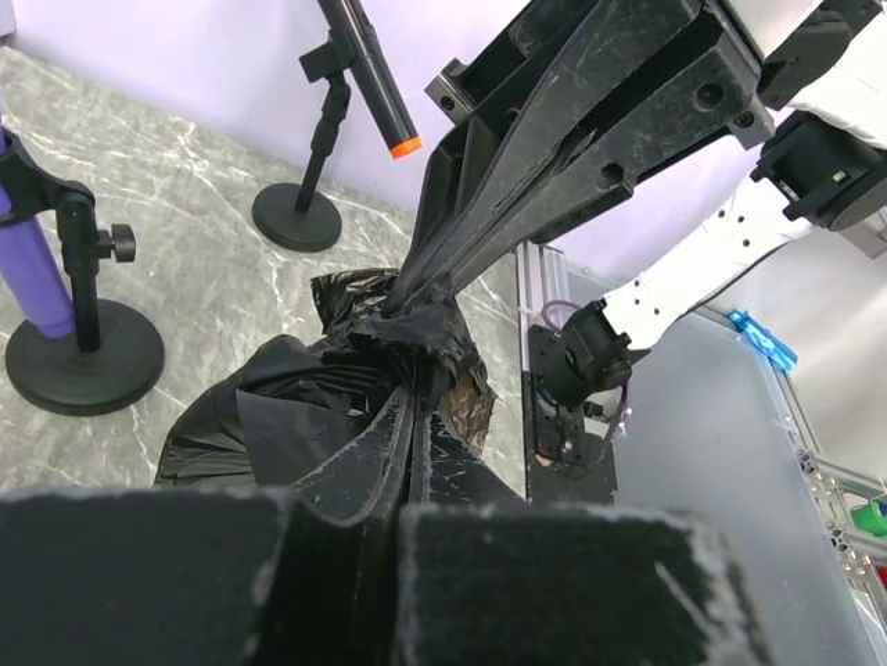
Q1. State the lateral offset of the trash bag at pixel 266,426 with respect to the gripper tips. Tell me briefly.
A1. Maybe 1.6 inches left.

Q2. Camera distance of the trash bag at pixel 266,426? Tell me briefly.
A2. Somewhere near 5.7 inches.

